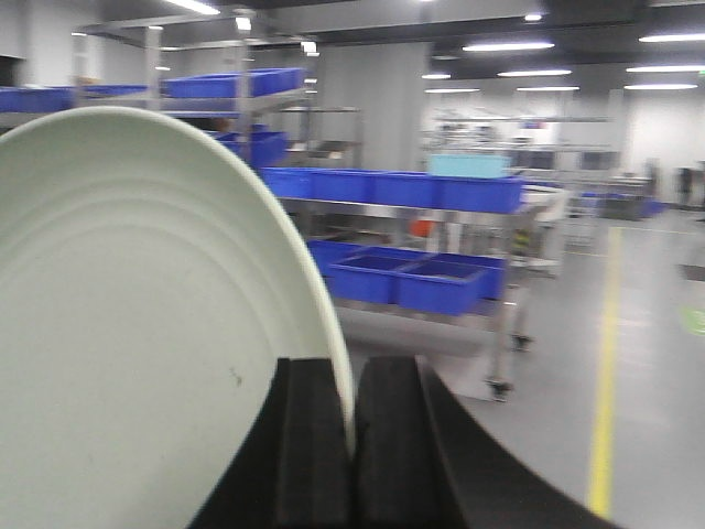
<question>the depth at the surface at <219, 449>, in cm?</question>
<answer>15.8</answer>
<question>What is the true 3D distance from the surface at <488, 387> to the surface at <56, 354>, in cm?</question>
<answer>252.8</answer>
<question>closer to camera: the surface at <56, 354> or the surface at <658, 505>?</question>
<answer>surface at <56, 354></answer>
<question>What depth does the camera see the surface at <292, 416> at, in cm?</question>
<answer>9.7</answer>
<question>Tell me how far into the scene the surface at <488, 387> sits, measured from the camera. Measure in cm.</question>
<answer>253.8</answer>
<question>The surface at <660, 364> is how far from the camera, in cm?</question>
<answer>280.5</answer>
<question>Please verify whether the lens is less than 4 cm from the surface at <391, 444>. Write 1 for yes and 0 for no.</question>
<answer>0</answer>
